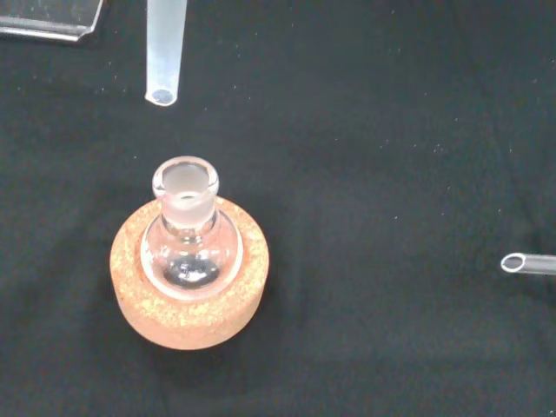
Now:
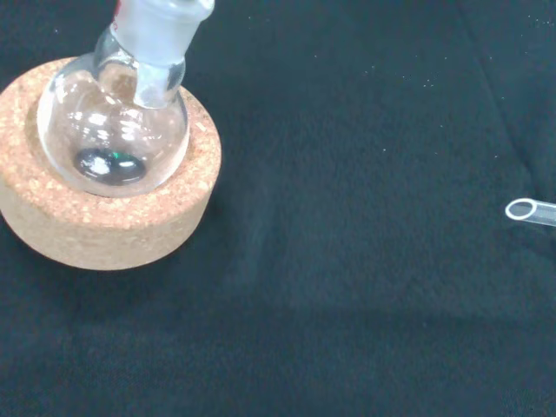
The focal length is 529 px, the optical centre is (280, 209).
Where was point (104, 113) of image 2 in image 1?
[185, 249]
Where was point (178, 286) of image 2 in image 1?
[248, 355]
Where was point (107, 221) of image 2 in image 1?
[194, 323]
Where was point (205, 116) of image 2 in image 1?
[254, 226]
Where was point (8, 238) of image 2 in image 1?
[130, 332]
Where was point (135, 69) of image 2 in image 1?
[202, 223]
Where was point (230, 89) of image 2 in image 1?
[275, 185]
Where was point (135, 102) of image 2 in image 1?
[204, 239]
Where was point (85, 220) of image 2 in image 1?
[182, 324]
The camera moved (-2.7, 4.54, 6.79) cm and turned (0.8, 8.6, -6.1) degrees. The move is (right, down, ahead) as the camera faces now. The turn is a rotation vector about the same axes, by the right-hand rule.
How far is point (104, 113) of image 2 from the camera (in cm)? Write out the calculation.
Same point in image 1: (185, 249)
Lens distortion: small
With the camera's turn undone = (185, 249) rotated by (-0.8, -8.6, 6.1) degrees = (96, 243)
Shift in y = 243 − 113 = 130 px
Pixels from centre = 243 − 209 = 34 px
Depth = (focal length × move down − pixels from centre × move ahead) / shift = (529 × 4.54 − 34 × 6.79) / 130 = (2401.66 − 230.86) / 130 = 2170.8 / 130 = 16.7 cm
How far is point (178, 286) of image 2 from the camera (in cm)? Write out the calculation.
Same point in image 1: (248, 355)
Lens distortion: small
With the camera's turn undone = (248, 355) rotated by (-0.8, -8.6, 6.1) degrees = (150, 358)
Shift in y = 358 − 286 = 72 px
Pixels from centre = 358 − 209 = 149 px
Depth = (focal length × move down − pixels from centre × move ahead) / shift = (529 × 4.54 − 149 × 6.79) / 72 = (2401.66 − 1011.71) / 72 = 1389.95 / 72 = 19.3 cm
